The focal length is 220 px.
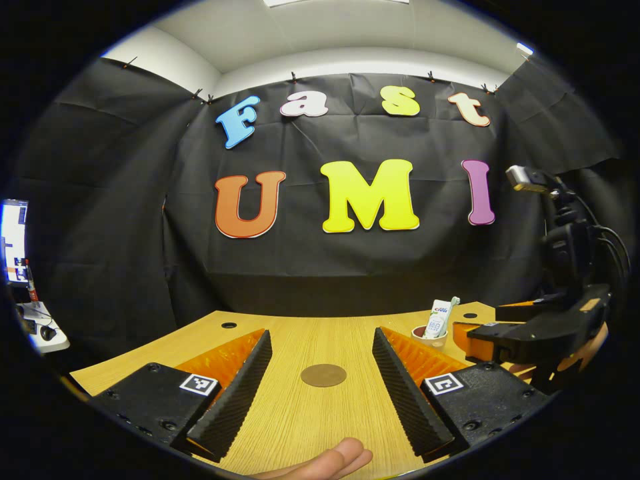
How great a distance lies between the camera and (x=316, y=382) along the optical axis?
32.8 cm

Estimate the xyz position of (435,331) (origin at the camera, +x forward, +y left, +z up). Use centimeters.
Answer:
(36.1, -24.2, -21.6)

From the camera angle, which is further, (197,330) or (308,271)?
(308,271)

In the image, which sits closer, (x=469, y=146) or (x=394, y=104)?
(x=469, y=146)

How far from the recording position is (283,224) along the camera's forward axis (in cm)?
77.2

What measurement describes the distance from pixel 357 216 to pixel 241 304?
0.59 metres

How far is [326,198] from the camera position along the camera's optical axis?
76.9 cm

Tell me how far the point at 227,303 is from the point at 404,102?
1.33 metres

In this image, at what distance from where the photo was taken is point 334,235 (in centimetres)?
75.6

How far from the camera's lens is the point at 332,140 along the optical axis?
0.79 m

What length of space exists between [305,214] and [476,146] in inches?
33.08

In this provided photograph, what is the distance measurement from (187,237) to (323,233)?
548 millimetres

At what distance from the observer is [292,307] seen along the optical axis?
75.5 cm

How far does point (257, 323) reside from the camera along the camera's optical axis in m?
0.67

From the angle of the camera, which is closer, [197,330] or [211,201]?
[197,330]

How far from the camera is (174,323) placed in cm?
67.3

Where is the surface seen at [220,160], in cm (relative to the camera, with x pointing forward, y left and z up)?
(82.4, 44.9, 40.8)
